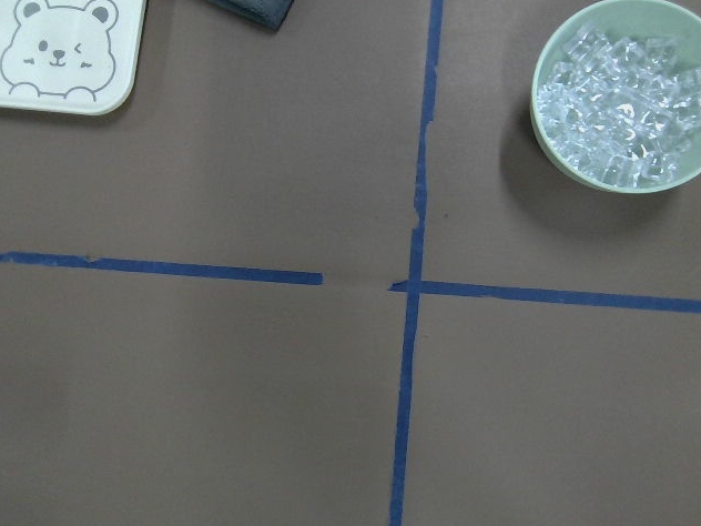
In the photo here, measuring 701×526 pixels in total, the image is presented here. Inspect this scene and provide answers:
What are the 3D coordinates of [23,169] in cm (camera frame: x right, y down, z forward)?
(-27.4, -7.9, 43.1)

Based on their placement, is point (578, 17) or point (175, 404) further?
point (175, 404)

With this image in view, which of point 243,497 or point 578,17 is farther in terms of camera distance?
point 243,497

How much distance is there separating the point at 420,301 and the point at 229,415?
0.176 m

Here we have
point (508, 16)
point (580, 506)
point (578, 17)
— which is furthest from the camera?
point (508, 16)

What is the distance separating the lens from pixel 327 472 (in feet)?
1.303

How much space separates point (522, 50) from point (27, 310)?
1.490 ft

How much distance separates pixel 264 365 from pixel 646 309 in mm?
296

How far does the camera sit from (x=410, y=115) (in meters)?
0.409

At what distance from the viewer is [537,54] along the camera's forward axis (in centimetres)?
40.5

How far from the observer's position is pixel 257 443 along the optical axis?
0.402 m

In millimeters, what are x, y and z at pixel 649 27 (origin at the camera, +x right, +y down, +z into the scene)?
(211, -167, 359)

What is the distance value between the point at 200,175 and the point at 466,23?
0.247 meters

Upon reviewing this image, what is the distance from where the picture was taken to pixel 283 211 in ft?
1.353

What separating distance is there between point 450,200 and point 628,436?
0.222m

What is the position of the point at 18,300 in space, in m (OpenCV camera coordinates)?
(-0.275, 0.031, 0.424)

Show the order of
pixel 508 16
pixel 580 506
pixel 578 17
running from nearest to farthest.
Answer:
pixel 578 17 → pixel 580 506 → pixel 508 16

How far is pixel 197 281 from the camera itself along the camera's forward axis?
414mm

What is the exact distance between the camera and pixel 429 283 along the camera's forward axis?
0.400 m

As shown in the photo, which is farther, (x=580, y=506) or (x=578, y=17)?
(x=580, y=506)

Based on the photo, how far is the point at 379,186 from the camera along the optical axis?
0.408 meters

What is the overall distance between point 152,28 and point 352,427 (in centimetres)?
36.7

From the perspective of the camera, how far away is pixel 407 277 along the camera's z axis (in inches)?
15.82
